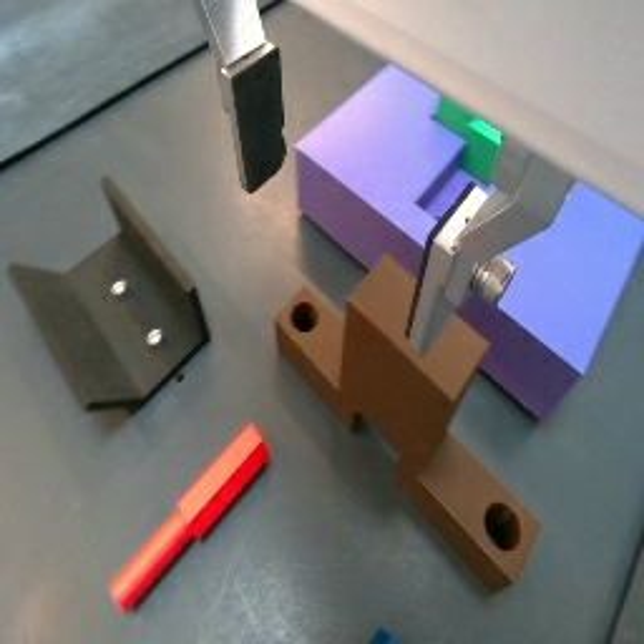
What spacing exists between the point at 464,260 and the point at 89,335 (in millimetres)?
263

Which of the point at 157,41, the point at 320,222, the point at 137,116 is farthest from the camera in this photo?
the point at 157,41

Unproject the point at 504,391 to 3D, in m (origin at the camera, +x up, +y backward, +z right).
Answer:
(-0.037, -0.277, 0.134)

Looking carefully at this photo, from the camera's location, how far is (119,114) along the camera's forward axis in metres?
0.421

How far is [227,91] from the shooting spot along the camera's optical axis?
14.1cm

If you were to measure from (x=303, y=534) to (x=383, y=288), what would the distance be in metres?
0.124

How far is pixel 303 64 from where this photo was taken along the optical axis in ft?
1.522

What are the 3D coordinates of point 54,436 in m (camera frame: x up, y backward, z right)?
(-0.058, -0.262, -0.176)

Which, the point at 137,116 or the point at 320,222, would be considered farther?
the point at 137,116

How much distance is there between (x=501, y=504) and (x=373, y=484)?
0.074 meters

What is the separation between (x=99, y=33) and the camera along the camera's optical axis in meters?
0.418

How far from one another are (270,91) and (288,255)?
18.6 centimetres

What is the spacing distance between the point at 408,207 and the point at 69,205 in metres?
0.305

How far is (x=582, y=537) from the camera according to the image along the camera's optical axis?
9.23 inches

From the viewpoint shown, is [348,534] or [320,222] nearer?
[348,534]

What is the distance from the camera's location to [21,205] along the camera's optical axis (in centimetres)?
35.9

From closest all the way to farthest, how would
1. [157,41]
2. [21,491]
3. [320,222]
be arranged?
1. [21,491]
2. [320,222]
3. [157,41]

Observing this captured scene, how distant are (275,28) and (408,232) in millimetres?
350

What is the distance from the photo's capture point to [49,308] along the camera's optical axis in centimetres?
27.0

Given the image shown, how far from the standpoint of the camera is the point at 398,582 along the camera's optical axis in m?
0.224

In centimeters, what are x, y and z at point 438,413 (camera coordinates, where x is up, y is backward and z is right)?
(-3.1, -17.6, 5.6)

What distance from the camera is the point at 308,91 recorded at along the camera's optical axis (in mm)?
439

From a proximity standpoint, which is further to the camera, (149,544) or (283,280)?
(283,280)
